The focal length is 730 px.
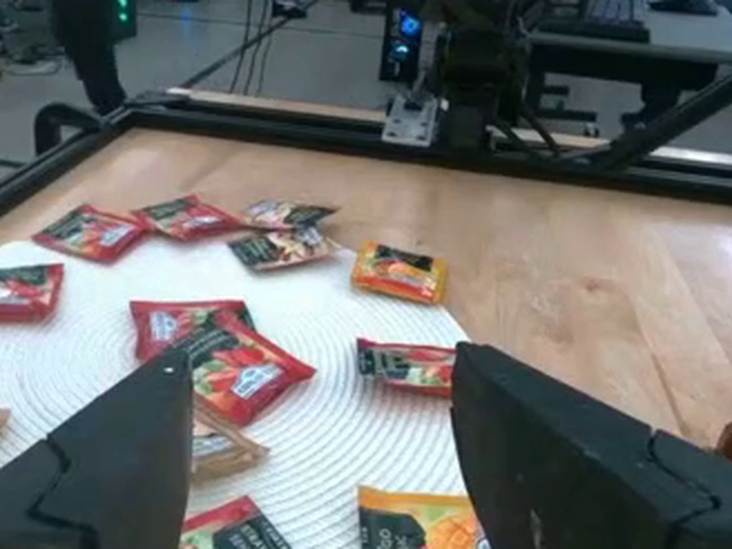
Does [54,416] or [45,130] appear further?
[45,130]

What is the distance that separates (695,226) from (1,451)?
23.49 inches

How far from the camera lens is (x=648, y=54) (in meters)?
1.038

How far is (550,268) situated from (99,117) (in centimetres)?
47.8

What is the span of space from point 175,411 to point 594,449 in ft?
0.151

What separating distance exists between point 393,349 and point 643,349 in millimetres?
167

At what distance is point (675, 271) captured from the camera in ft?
1.973

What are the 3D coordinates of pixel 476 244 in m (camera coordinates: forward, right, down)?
(0.603, 0.086, -0.025)

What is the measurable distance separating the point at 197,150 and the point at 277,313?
0.324 m

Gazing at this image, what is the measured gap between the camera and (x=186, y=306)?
0.452 m

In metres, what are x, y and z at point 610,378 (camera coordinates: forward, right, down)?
(0.457, 0.141, 0.061)

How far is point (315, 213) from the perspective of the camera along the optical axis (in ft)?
1.965

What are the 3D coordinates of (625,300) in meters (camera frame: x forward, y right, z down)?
(0.550, 0.181, 0.017)

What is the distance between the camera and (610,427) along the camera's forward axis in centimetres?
8.1

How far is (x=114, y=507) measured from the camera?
6.5cm

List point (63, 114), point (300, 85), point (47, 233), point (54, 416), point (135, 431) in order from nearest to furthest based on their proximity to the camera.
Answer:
point (135, 431)
point (54, 416)
point (47, 233)
point (63, 114)
point (300, 85)

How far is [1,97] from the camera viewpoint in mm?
3610

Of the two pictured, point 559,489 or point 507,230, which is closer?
point 559,489

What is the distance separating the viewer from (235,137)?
30.73 inches

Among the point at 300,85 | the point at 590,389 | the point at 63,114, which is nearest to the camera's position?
the point at 590,389

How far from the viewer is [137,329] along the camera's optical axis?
0.436 metres

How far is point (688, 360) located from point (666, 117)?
0.319 m
